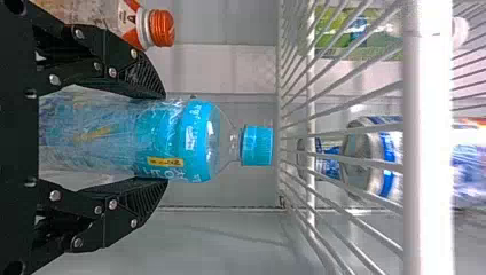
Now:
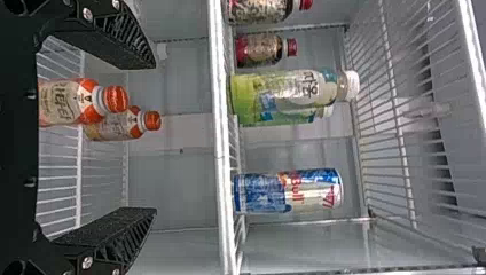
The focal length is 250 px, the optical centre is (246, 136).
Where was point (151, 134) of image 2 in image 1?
hidden
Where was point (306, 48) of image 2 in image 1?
out of view
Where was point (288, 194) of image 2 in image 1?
out of view
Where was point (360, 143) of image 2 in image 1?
hidden
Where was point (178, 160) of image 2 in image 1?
hidden
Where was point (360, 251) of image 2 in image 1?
out of view
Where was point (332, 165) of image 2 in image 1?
hidden
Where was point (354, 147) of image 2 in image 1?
hidden
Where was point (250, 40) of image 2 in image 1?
out of view
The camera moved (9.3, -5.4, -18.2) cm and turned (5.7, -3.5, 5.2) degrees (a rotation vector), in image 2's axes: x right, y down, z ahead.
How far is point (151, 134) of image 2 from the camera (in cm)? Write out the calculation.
Same point in image 1: hidden, so can't triangulate
Depth by eye: about 62.0 cm
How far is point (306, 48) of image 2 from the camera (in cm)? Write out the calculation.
Same point in image 1: out of view, so can't triangulate
Depth by eye: about 61.8 cm
